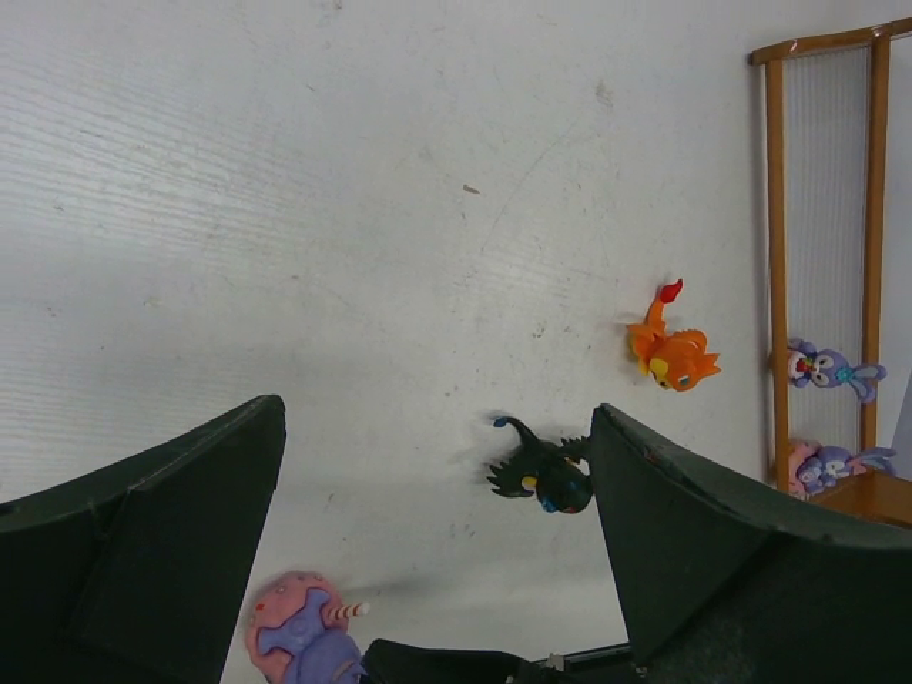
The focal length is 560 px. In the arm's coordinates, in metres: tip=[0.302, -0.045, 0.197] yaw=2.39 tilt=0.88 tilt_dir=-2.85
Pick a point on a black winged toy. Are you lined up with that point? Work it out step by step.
Black winged toy: at (543, 470)
Where the gripper would land if lowered vertically: (275, 333)
Offset right in the image ≈ 0.166 m
Offset up in the image ≈ -0.100 m
Image right, in the arm's axes = (cos(yaw), sin(yaw)) = (cos(2.39), sin(2.39)) = (-0.731, 0.683)
Image up, in the arm's axes = (-sin(yaw), cos(yaw)) = (-0.683, -0.731)
Move = offset right × image right + offset up × image up = 0.166 × (-0.731, 0.683) + (-0.100) × (-0.683, -0.731) = (-0.053, 0.186) m
New position = tip + move = (0.302, -0.045) + (-0.053, 0.186) = (0.249, 0.141) m
Distance to move = √((-0.053)² + 0.186²) = 0.193 m
Lined up (within 0.02 m)? 0.193 ≥ 0.02, so no
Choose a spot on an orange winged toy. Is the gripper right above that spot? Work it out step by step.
Orange winged toy: at (676, 356)
Where the gripper would land if lowered vertically: (275, 333)
Offset right in the image ≈ 0.274 m
Offset up in the image ≈ -0.028 m
Image right, in the arm's axes = (cos(yaw), sin(yaw)) = (cos(2.39), sin(2.39)) = (-0.731, 0.683)
Image up, in the arm's axes = (-sin(yaw), cos(yaw)) = (-0.683, -0.731)
Move = offset right × image right + offset up × image up = 0.274 × (-0.731, 0.683) + (-0.028) × (-0.683, -0.731) = (-0.181, 0.208) m
New position = tip + move = (0.302, -0.045) + (-0.181, 0.208) = (0.121, 0.163) m
Distance to move = √((-0.181)² + 0.208²) = 0.276 m
Lined up (within 0.02 m)? 0.276 ≥ 0.02, so no
